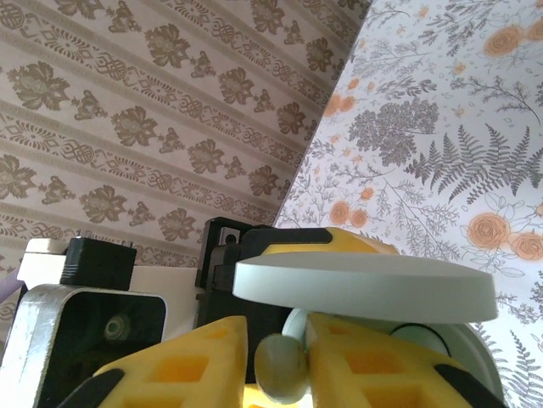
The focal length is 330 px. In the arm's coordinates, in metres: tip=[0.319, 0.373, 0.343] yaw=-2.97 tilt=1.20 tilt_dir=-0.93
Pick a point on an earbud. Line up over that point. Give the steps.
Earbud: pixel (282, 367)
Spot straight below the gripper: (278, 330)
Error right in the picture: about 0.004 m
Error up in the picture: about -0.010 m
Picture right, in the arm's axes = (cos(yaw), sin(yaw)) = (cos(-2.97), sin(-2.97)) = (-0.985, -0.171)
Picture up, in the arm's axes = (-sin(yaw), cos(yaw)) = (0.171, -0.985)
Move = error right * picture right + error up * picture up = 0.004 * (-0.985, -0.171) + (-0.010) * (0.171, -0.985) = (-0.006, 0.009) m
Goal = tip + move = (0.319, 0.373) + (-0.006, 0.009) = (0.313, 0.382) m
Length of the move = sqrt((-0.006)^2 + 0.009^2) = 0.011 m
Lined up before moving (within 0.02 m)? 0.011 < 0.02, so yes
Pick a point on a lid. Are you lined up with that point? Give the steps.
Lid: pixel (365, 289)
Spot straight below the gripper: (278, 330)
Error right in the picture: about 0.040 m
Error up in the picture: about -0.001 m
Picture right, in the arm's axes = (cos(yaw), sin(yaw)) = (cos(-2.97), sin(-2.97)) = (-0.985, -0.171)
Picture up, in the arm's axes = (-sin(yaw), cos(yaw)) = (0.171, -0.985)
Move = error right * picture right + error up * picture up = 0.040 * (-0.985, -0.171) + (-0.001) * (0.171, -0.985) = (-0.040, -0.006) m
Goal = tip + move = (0.319, 0.373) + (-0.040, -0.006) = (0.279, 0.367) m
Length of the move = sqrt((-0.040)^2 + (-0.006)^2) = 0.040 m
Lined up (within 0.02 m)? 0.040 >= 0.02, so no
